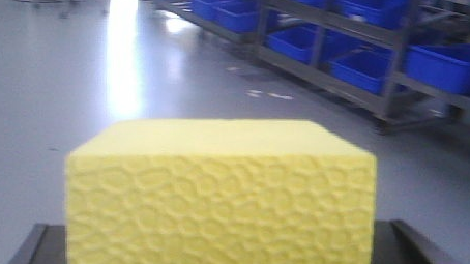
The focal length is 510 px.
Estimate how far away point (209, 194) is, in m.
0.081
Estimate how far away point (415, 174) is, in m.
2.599
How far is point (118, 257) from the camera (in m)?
0.081
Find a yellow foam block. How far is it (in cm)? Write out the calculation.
Position in the image: (221, 233)
Edges: (68, 251), (370, 251)
Apparent span = 370 - 68 = 302 px
Real span ≈ 4.9 cm
Distance from the camera = focal length · real span / apparent span = 510 · 4.9 / 302 = 8.3 cm
